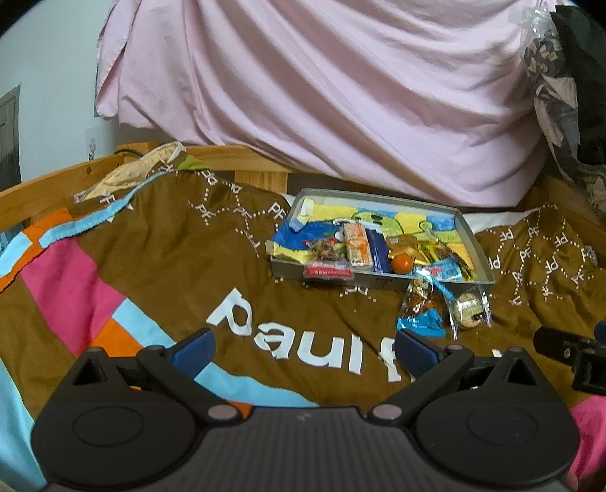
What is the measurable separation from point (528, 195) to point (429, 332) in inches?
22.07

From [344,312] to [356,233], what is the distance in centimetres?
15.8

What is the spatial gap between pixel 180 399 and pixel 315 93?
22.00 inches

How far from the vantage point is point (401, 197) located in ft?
1.94

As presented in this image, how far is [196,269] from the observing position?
0.31 m

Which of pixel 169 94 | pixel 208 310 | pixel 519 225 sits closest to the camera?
pixel 208 310

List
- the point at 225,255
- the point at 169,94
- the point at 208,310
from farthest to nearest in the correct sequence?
the point at 169,94 > the point at 225,255 > the point at 208,310

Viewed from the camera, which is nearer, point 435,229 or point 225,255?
point 225,255

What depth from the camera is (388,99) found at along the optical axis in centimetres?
51.9

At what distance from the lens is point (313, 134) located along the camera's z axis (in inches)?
20.72

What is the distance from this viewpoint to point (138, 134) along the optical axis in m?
0.56

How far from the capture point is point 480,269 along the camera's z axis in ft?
1.34

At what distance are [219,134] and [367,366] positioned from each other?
0.57 meters

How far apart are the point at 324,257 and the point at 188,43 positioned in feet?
1.89

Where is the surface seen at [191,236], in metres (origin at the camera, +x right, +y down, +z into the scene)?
(-0.159, -0.037, 0.368)

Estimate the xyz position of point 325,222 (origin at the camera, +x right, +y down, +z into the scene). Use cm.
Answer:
(3.8, -7.8, 54.4)

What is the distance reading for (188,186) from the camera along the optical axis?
41.7 centimetres

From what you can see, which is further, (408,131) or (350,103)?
(408,131)

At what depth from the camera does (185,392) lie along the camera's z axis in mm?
65

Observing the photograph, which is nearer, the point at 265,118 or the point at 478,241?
the point at 478,241

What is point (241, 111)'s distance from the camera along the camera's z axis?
532 mm

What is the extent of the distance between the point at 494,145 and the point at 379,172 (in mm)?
343

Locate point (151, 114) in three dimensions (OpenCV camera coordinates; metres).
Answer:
(-0.348, -0.335, 0.496)
